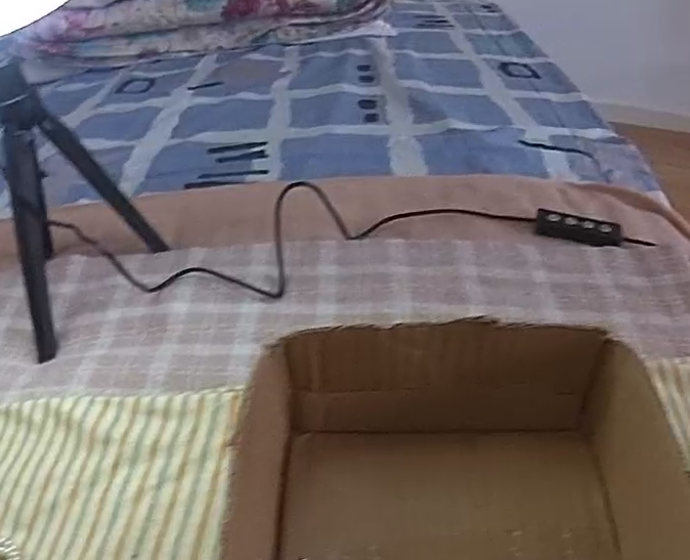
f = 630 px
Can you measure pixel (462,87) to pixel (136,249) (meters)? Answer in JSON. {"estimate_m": 0.534}
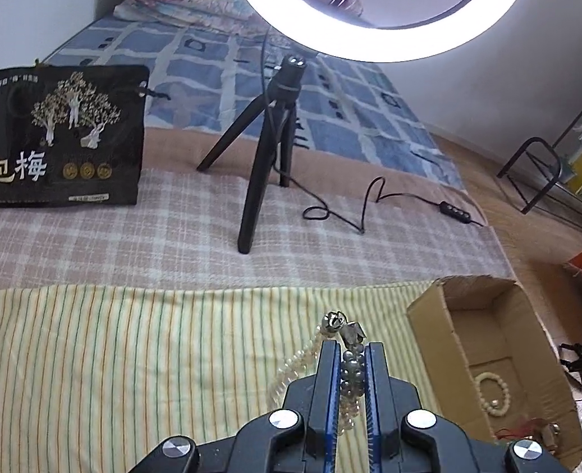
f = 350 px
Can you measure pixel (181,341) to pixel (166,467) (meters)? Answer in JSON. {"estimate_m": 0.228}
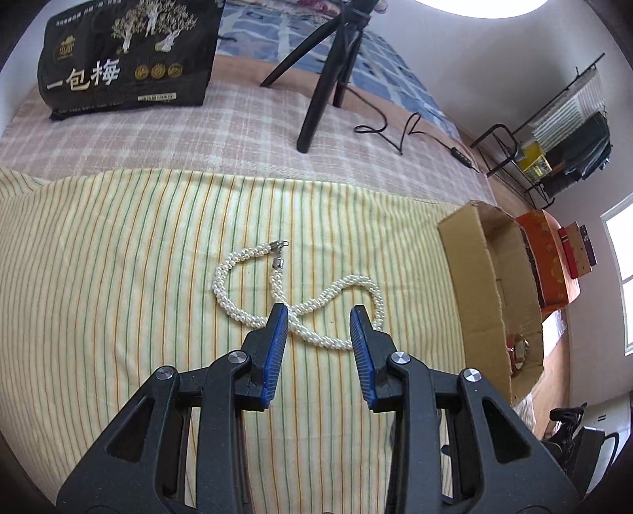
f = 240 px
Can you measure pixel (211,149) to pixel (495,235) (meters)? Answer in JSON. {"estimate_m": 0.435}
